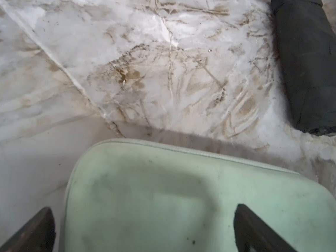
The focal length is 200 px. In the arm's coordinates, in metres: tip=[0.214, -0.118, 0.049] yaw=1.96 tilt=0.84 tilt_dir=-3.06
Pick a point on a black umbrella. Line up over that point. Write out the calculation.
Black umbrella: pixel (310, 63)
Spot straight below the gripper: (145, 215)
Offset right in the image: about 0.159 m
Offset up in the image: about 0.107 m
Image right, in the arm's axes = (cos(yaw), sin(yaw)) = (cos(1.96), sin(1.96)) = (-0.379, 0.925)
Image up, in the arm's axes = (-sin(yaw), cos(yaw)) = (-0.925, -0.379)
Move = offset right * image right + offset up * image up = 0.159 * (-0.379, 0.925) + 0.107 * (-0.925, -0.379) = (-0.159, 0.107) m
New position = tip + move = (0.214, -0.118) + (-0.159, 0.107) = (0.055, -0.011) m
Length of the move = sqrt((-0.159)^2 + 0.107^2) = 0.192 m
Lined up before the move (within 0.02 m)? 0.192 >= 0.02, so no
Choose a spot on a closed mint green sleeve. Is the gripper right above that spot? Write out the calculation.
Closed mint green sleeve: pixel (188, 210)
Spot straight below the gripper: (145, 215)
Offset right in the image: about 0.020 m
Offset up in the image: about 0.002 m
Image right, in the arm's axes = (cos(yaw), sin(yaw)) = (cos(1.96), sin(1.96)) = (-0.379, 0.925)
Image up, in the arm's axes = (-sin(yaw), cos(yaw)) = (-0.925, -0.379)
Move = offset right * image right + offset up * image up = 0.020 * (-0.379, 0.925) + 0.002 * (-0.925, -0.379) = (-0.009, 0.018) m
New position = tip + move = (0.214, -0.118) + (-0.009, 0.018) = (0.205, -0.100) m
Length of the move = sqrt((-0.009)^2 + 0.018^2) = 0.02012 m
Lined up (within 0.02 m)? 0.02012 >= 0.02, so no
